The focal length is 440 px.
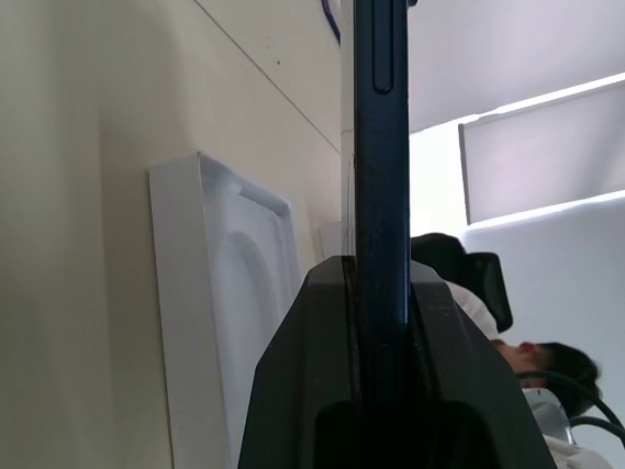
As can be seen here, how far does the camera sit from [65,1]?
0.150 metres

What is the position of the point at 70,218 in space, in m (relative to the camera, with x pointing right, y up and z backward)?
(-0.075, 0.005, -0.136)

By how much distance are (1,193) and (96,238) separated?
0.032m

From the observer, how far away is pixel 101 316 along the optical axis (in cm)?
13.9

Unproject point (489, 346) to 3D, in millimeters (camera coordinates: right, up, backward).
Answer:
(27, -17, -65)

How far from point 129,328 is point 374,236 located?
0.112 metres

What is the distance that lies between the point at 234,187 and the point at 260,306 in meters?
0.067

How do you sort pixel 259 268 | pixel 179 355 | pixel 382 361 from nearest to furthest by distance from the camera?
pixel 382 361 < pixel 179 355 < pixel 259 268

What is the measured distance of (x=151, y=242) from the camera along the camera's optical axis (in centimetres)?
16.9

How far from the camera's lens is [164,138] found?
18.8cm

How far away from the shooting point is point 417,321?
2.69 inches

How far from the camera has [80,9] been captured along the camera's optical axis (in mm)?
157

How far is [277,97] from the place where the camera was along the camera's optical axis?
350 mm

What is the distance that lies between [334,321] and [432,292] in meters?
0.019

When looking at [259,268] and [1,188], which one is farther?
[259,268]

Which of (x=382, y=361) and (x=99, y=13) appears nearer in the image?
(x=382, y=361)

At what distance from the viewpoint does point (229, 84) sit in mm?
267

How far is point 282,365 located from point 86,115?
12.6 centimetres

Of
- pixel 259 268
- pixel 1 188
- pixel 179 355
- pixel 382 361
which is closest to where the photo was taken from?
pixel 382 361

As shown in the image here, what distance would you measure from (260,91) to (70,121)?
0.193 m

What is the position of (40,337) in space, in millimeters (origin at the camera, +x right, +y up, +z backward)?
(-73, -28, -117)

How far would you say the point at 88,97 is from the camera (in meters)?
0.151

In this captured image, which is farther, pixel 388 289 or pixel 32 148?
pixel 32 148
